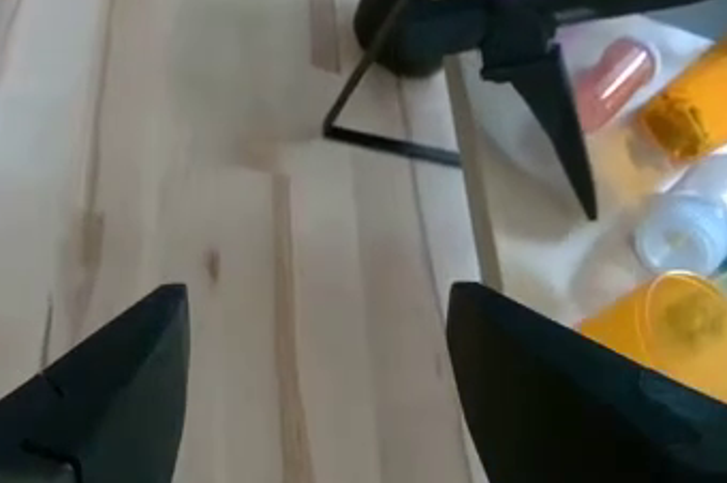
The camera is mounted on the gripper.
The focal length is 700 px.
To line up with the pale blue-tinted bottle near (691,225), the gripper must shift right.
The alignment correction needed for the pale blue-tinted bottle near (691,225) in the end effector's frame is 0.16 m right and 0.05 m down.
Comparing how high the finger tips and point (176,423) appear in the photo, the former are higher.
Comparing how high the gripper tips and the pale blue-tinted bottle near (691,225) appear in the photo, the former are lower.
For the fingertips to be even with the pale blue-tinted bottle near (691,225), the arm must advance 0.16 m.
